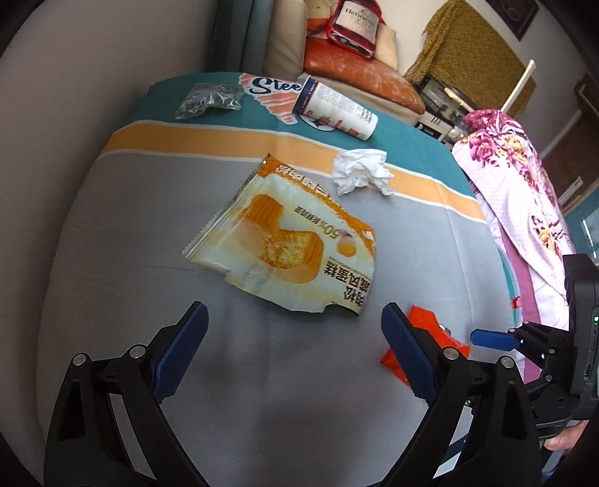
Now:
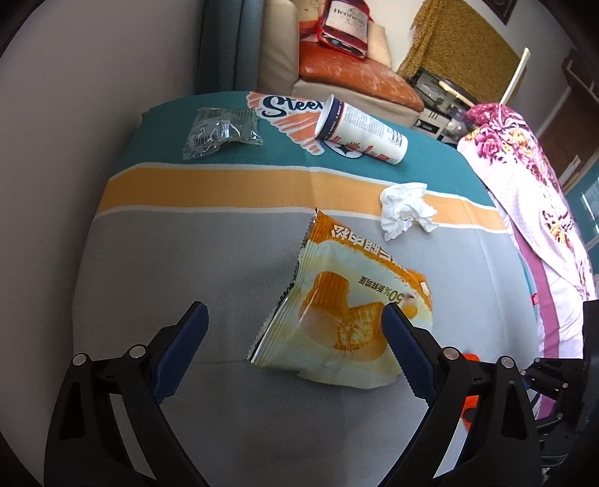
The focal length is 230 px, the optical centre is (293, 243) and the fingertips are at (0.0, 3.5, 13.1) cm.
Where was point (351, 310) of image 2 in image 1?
[282, 231]
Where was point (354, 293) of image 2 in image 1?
[288, 218]
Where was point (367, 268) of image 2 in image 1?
[304, 199]
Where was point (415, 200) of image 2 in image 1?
[370, 162]
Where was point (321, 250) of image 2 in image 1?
[263, 180]
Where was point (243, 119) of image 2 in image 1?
[229, 91]
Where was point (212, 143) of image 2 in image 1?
[199, 107]
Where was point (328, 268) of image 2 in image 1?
[265, 192]
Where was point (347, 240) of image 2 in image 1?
[287, 175]
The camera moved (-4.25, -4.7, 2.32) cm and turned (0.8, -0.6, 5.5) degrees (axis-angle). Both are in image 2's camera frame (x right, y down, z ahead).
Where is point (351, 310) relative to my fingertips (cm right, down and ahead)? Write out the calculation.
In image 1: (282, 231)
Lens distortion: small
Corrected for the turn = (282, 231) rotated by (-0.8, 0.6, -5.5) degrees = (283, 235)
Shift in y = 235 − 310 = -75 px
Pixels from centre = 235 − 243 = -8 px
Depth = (focal length × move down − pixels from centre × move ahead) ÷ shift = (230 × (-4.7) − (-8) × 2.32) ÷ (-75) = (-1081 − (-18.56)) ÷ (-75) = -1062.44 ÷ (-75) = 14.2 cm
Right of the camera ≈ 3.8 cm
Down from the camera ≈ 4.4 cm
From the fingertips = (right, down, depth) − fingertips = (3.8, 4.4, 14.2) − (0.0, 3.5, 13.1) = (3.8, 0.9, 1.1) cm
If I closed now, would that point be between the fingertips? maybe
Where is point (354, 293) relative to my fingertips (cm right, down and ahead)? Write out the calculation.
In image 1: (288, 218)
Lens distortion: small
Corrected for the turn = (288, 218) rotated by (-0.8, 0.6, -5.5) degrees = (288, 222)
Shift in y = 222 − 293 = -71 px
Pixels from centre = 222 − 243 = -21 px
Depth = (focal length × move down − pixels from centre × move ahead) ÷ shift = (230 × (-4.7) − (-21) × 2.32) ÷ (-71) = (-1081 − (-48.72)) ÷ (-71) = -1032.28 ÷ (-71) = 14.5 cm
Right of the camera ≈ 4.0 cm
Down from the camera ≈ 3.3 cm
From the fingertips = (right, down, depth) − fingertips = (4.0, 3.3, 14.5) − (0.0, 3.5, 13.1) = (4.0, -0.2, 1.4) cm
If I closed now, would that point be between the fingertips? maybe
